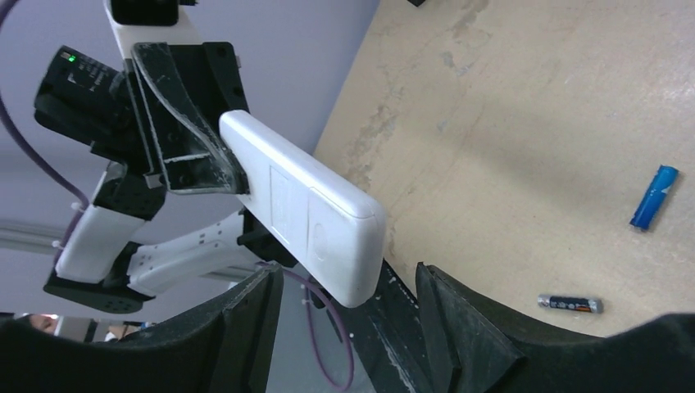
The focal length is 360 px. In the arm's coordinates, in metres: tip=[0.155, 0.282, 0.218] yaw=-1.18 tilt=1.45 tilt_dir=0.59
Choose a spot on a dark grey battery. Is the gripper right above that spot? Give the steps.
Dark grey battery: pixel (585, 304)
Where the gripper would land: (349, 264)
Error right in the picture ≈ -0.001 m
Error up in the picture ≈ 0.009 m, ignoring height (the point only appears below the landing spot because of the viewpoint)
Picture right, in the arm's axes = (cos(yaw), sin(yaw)) = (cos(-1.18), sin(-1.18)) = (0.381, -0.925)
Picture up, in the arm's axes = (-sin(yaw), cos(yaw)) = (0.925, 0.381)
Move = error right × picture right + error up × picture up = -0.001 × (0.381, -0.925) + 0.009 × (0.925, 0.381) = (0.008, 0.004) m
New position = tip + move = (0.155, 0.282) + (0.008, 0.004) = (0.163, 0.286) m
Distance to move = √(0.008² + 0.004²) = 0.009 m
Lined up (within 0.02 m)? 0.009 < 0.02, so yes
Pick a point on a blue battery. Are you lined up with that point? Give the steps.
Blue battery: pixel (667, 173)
Where the gripper would land: (349, 264)
Error right in the picture ≈ 0.073 m
Error up in the picture ≈ 0.076 m
Picture right, in the arm's axes = (cos(yaw), sin(yaw)) = (cos(-1.18), sin(-1.18)) = (0.381, -0.925)
Picture up, in the arm's axes = (-sin(yaw), cos(yaw)) = (0.925, 0.381)
Move = error right × picture right + error up × picture up = 0.073 × (0.381, -0.925) + 0.076 × (0.925, 0.381) = (0.098, -0.039) m
New position = tip + move = (0.155, 0.282) + (0.098, -0.039) = (0.253, 0.243) m
Distance to move = √(0.098² + (-0.039)²) = 0.105 m
Lined up (within 0.02 m)? 0.105 ≥ 0.02, so no
